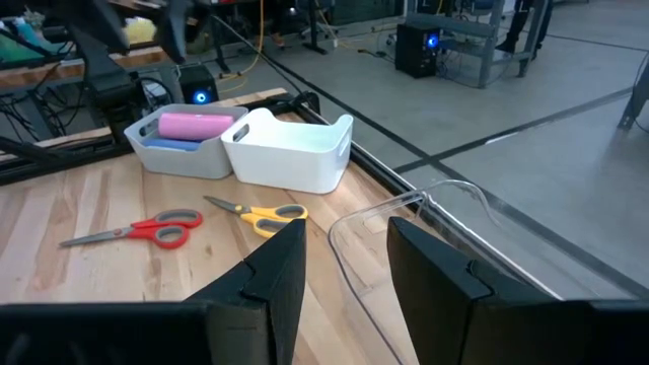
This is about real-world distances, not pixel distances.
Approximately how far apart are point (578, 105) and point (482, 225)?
1816 mm

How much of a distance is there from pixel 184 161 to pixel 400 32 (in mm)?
3389

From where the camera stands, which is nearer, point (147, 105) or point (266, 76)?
point (147, 105)

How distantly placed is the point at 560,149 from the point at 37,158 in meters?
2.579

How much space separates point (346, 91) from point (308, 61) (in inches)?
50.13

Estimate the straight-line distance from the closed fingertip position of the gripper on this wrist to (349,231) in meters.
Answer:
0.349

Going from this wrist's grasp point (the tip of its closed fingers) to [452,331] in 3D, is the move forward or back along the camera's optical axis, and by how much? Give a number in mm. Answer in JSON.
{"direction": "back", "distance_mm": 42}

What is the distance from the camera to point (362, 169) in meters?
0.575

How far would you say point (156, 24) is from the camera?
14.75 inches

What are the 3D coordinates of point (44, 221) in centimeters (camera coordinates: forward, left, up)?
(51.3, 43.6, -6.3)

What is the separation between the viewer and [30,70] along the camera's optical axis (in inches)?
54.05

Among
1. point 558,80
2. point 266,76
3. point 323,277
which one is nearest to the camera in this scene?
point 323,277

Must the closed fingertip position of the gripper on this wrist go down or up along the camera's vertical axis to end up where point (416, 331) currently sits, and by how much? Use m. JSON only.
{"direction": "down", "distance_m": 0.020}

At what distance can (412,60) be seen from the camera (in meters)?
3.376

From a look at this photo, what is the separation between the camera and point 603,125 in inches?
92.41

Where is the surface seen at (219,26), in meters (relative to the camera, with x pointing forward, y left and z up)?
(4.451, 1.399, 2.089)

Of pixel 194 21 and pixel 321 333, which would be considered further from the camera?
pixel 194 21

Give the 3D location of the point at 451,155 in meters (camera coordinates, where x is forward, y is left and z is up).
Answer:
(2.162, -0.841, 0.169)

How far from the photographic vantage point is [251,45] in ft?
13.973

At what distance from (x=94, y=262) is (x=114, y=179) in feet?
0.717

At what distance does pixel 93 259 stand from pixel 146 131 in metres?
0.278

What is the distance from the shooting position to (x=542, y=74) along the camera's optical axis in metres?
3.220

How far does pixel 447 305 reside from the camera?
69 millimetres

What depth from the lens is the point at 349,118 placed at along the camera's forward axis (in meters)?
0.564

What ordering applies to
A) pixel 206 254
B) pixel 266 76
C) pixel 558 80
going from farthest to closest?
pixel 266 76, pixel 558 80, pixel 206 254

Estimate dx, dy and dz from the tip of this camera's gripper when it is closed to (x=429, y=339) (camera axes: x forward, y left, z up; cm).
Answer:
(-3.1, -1.5, -1.9)

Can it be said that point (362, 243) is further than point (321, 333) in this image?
Yes
